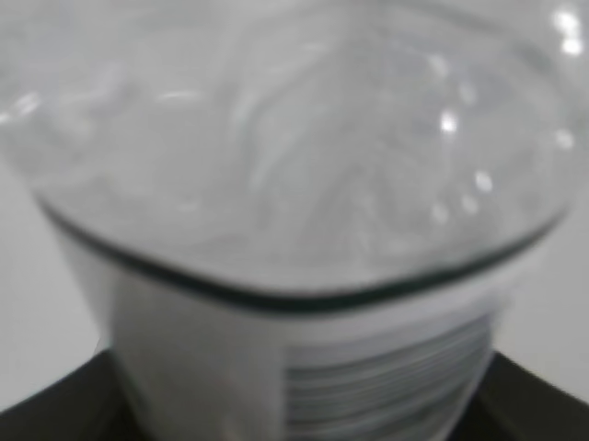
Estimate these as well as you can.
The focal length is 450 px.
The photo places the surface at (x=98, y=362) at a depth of 8 cm.
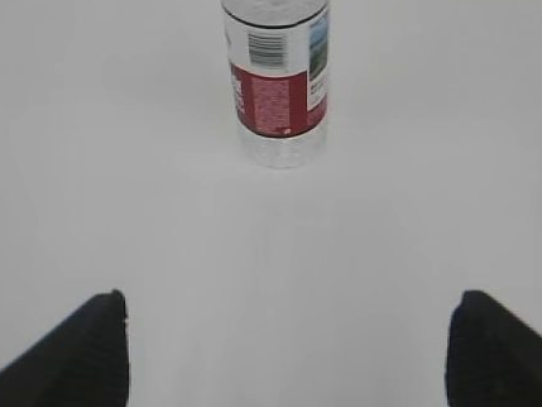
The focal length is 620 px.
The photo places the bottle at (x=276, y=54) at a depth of 35 cm.
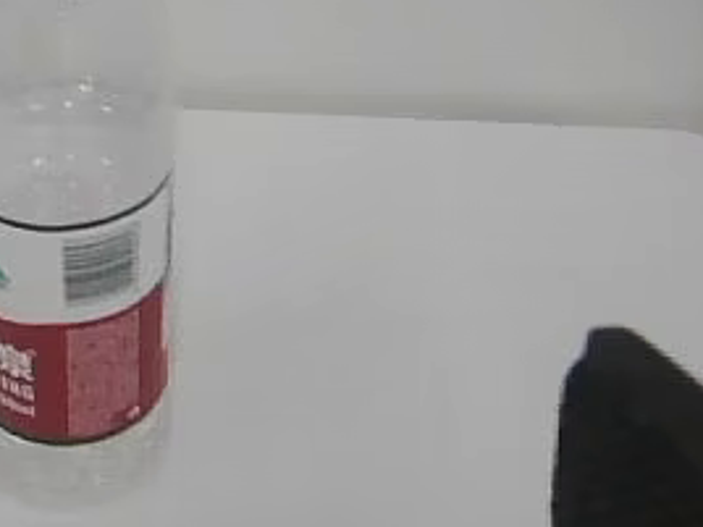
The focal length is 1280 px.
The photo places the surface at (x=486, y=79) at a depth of 60 cm.
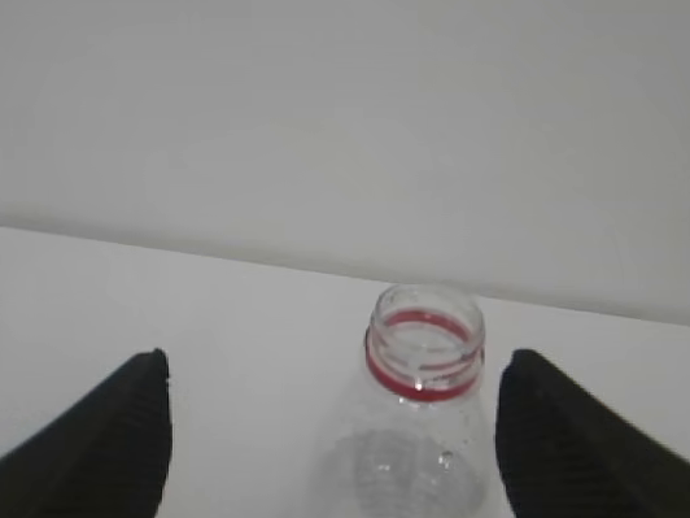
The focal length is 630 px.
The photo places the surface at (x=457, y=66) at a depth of 42 cm.
